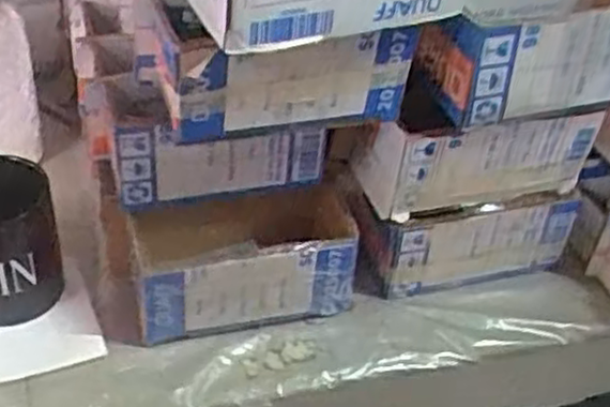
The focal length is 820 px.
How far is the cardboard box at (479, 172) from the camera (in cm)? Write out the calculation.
Edge pixels: (350, 167), (588, 154)
Actual span ≈ 17.4 cm
Span in pixels = √((588 - 350)² + (167 - 154)²) = 238 px
Depth = focal length × actual span / span in pixels = 820 × 17.4 / 238 = 59.9 cm
